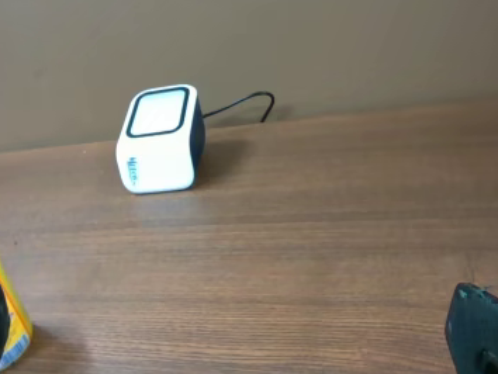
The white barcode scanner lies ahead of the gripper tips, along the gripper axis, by 0.40 metres.
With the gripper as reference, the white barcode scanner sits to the left.
